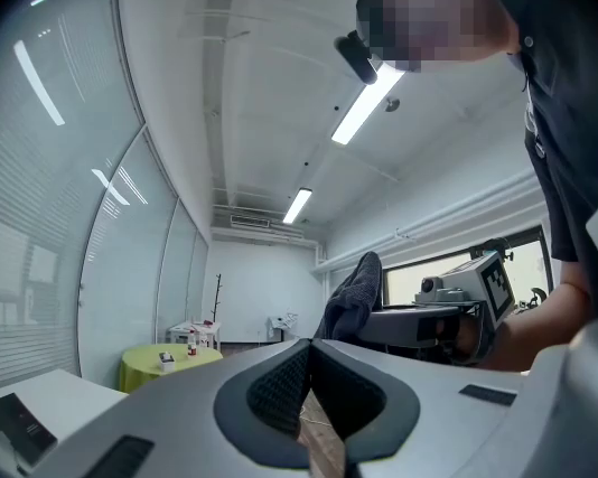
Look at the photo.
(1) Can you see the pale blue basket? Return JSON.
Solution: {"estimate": false}
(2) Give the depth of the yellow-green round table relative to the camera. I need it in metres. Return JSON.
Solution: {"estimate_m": 0.76}
